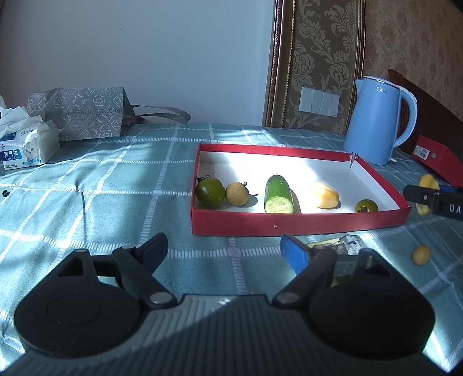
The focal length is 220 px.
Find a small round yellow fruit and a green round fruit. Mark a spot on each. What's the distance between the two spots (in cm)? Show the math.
Small round yellow fruit: pixel (237, 193), depth ≈ 25.0 cm
Green round fruit: pixel (209, 191), depth ≈ 24.4 cm
Difference in the image plane ≈ 3.1 cm
Depth difference = 25.0 − 24.4 = 0.6 cm
Total distance = √(difference in the image plane² + depth difference²) = √(3.1² + 0.6²) = 3.2 cm
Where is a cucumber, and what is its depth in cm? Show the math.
Pixel: (278, 199)
Edge pixels: (265, 194), (291, 194)
Apparent span = 291 − 265 = 26 px
Physical span ≈ 3.0 cm
Depth = focal length × physical span / apparent span = 220 × 3.0 / 26 = 25.4 cm
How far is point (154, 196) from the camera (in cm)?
26.7
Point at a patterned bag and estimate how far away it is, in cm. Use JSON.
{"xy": [86, 112], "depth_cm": 41.6}
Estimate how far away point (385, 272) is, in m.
0.065
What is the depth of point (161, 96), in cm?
68.1
